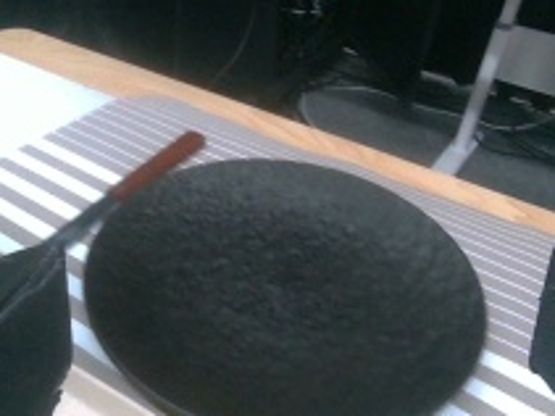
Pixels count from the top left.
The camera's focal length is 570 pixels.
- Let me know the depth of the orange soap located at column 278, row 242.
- Not in frame
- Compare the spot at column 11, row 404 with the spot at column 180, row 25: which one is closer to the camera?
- The spot at column 11, row 404
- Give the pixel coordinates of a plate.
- column 285, row 290
